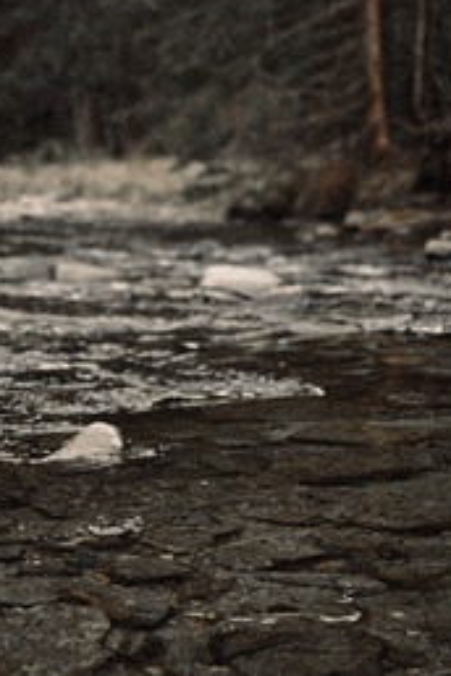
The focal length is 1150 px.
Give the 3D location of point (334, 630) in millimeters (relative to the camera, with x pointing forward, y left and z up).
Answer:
(2428, -217, -574)

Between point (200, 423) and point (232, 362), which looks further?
point (232, 362)

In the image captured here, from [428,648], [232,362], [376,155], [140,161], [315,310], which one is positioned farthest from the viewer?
[140,161]

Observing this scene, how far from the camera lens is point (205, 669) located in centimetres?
227

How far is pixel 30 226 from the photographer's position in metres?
12.2

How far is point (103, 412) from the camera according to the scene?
4.12m

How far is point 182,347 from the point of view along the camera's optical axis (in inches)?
209

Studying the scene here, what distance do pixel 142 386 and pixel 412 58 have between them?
9576 millimetres

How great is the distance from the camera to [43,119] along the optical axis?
24.6m

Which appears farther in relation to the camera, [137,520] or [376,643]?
[137,520]

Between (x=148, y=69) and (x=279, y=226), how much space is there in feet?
25.3

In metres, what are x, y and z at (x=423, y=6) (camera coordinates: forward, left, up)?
(12.31, -2.18, 3.63)

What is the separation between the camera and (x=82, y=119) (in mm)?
19694

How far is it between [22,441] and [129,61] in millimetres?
15482

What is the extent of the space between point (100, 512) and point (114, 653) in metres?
0.80

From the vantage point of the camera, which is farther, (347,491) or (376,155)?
(376,155)

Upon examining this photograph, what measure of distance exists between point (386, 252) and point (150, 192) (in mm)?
6621

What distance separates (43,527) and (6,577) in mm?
309

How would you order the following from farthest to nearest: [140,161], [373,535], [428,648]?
1. [140,161]
2. [373,535]
3. [428,648]

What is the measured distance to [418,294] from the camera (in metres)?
6.73

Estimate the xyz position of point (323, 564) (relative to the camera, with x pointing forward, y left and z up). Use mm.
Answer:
(2780, -226, -513)

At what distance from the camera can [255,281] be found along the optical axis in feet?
23.2

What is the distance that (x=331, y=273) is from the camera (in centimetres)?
773
